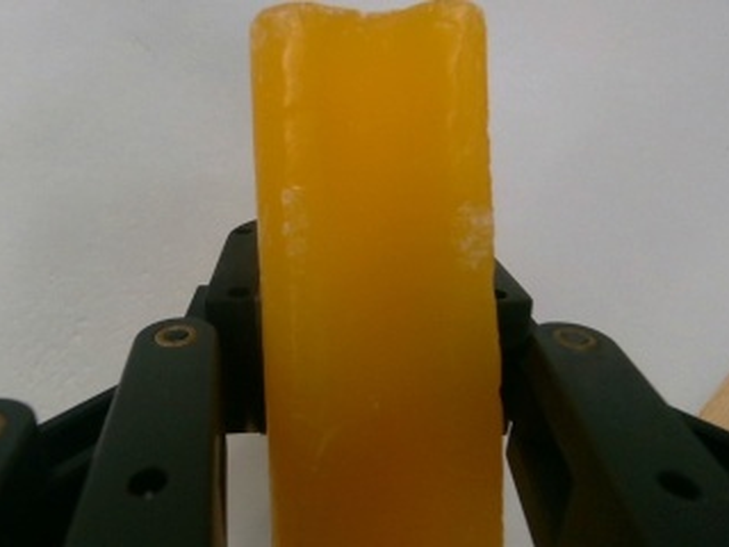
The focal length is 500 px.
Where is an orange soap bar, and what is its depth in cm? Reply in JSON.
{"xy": [372, 101], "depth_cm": 7.2}
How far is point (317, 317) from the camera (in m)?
0.07
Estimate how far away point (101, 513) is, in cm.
4.8
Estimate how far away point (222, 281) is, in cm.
8.9
